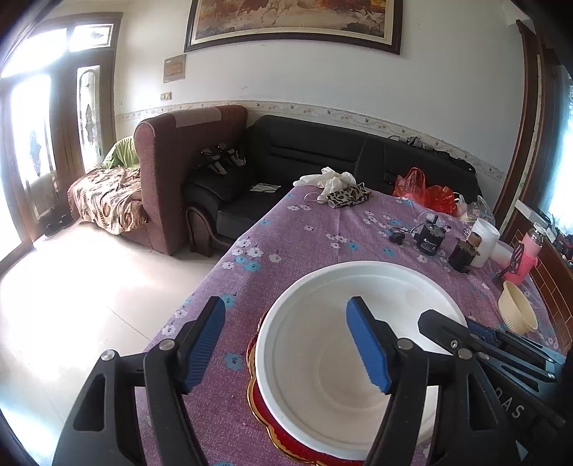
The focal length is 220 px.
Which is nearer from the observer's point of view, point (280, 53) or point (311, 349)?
point (311, 349)

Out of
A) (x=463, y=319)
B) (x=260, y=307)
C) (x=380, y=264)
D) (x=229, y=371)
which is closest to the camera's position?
(x=463, y=319)

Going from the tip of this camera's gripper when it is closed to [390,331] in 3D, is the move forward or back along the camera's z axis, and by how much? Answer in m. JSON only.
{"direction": "back", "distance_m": 0.049}

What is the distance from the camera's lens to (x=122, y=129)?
202.5 cm

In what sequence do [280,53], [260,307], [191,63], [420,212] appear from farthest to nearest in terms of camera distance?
[191,63]
[280,53]
[420,212]
[260,307]

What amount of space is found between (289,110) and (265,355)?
1778 millimetres

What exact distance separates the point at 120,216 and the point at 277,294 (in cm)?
146.9

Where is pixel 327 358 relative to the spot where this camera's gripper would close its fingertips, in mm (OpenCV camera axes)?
(32, 55, 19)

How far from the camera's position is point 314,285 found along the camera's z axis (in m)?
0.165

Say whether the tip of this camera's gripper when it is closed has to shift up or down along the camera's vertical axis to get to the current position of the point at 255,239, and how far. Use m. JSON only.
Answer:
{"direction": "up", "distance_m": 0.037}

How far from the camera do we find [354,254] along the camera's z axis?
399mm

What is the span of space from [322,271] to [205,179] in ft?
3.885

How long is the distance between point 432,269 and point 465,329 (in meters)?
0.354

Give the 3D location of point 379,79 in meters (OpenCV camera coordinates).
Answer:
(0.682, -1.190, 1.179)

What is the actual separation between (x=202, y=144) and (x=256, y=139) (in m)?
0.431

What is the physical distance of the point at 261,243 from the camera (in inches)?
14.83

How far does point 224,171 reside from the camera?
1.241 metres

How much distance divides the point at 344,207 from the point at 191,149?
101.2cm

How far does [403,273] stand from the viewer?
16.4cm

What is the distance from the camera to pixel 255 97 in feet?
5.013

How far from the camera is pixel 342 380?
5.47 inches

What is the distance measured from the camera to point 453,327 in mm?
98

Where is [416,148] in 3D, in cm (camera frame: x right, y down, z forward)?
(93.2, -66.2, 126.8)

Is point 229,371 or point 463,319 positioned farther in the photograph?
point 229,371

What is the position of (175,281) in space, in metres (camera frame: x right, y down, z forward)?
(-0.673, 0.242, 1.208)

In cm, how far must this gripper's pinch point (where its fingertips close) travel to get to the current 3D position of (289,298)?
2.3
